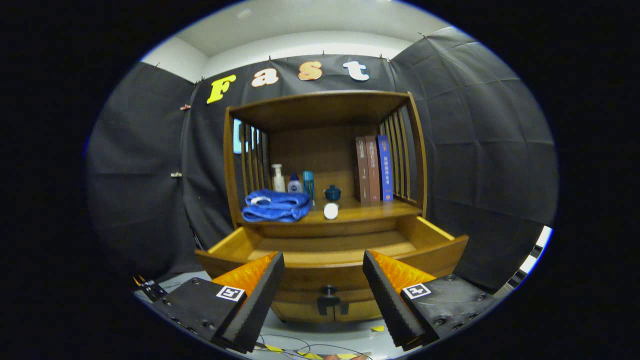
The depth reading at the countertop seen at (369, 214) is 16.4 in.
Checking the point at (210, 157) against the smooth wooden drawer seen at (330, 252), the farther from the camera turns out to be the point at (210, 157).
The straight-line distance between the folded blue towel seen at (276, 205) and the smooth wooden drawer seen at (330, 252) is 8.1 in.
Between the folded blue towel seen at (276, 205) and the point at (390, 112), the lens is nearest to the folded blue towel seen at (276, 205).
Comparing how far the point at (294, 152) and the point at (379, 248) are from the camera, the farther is the point at (294, 152).
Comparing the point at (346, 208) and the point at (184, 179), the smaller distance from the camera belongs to the point at (346, 208).
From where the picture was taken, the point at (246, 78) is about 38.2 in away.
